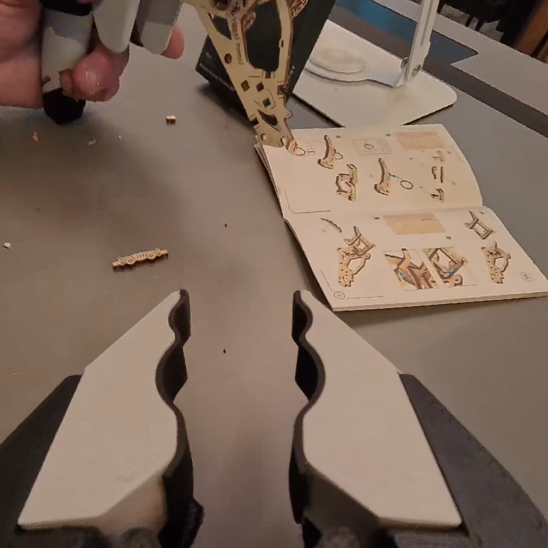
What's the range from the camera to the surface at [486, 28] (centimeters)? 279.8 cm
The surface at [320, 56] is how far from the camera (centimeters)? 44.2 cm
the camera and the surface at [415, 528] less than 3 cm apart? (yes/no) no
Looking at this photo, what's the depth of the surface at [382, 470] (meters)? 0.067 m
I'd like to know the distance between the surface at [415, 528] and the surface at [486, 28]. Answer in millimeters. 3380 mm
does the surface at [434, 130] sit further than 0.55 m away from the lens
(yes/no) no
